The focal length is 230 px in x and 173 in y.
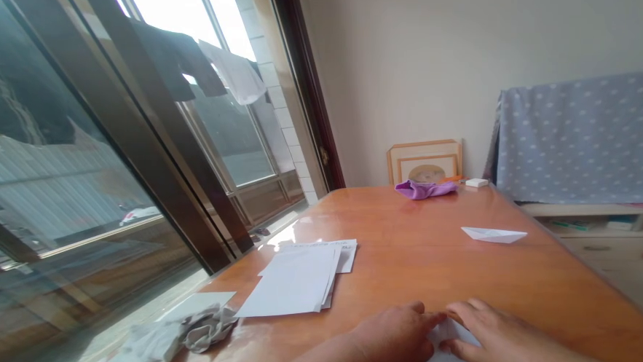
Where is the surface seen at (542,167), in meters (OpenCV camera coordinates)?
(1.176, -0.116, 1.065)

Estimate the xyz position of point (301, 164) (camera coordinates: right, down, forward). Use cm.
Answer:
(-12.3, -13.4, 168.6)

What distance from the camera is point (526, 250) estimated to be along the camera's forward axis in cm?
39.8

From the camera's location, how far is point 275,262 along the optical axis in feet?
1.86

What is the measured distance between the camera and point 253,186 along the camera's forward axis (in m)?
3.24

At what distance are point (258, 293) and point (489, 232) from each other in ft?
1.77

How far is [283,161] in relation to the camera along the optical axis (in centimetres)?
371.2

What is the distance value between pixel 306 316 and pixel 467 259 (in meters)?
0.35

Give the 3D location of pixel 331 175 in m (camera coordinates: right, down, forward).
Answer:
(0.073, -0.046, 1.532)

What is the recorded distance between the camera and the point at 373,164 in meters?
1.63

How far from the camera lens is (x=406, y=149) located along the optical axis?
155.4cm

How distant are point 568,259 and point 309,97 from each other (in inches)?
56.01

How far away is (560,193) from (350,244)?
1.36 m

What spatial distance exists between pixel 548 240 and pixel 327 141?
49.35 inches

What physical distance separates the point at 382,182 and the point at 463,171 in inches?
21.71

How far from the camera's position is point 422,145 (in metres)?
1.53

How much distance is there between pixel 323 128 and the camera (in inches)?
57.36

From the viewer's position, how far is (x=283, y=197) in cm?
385.3
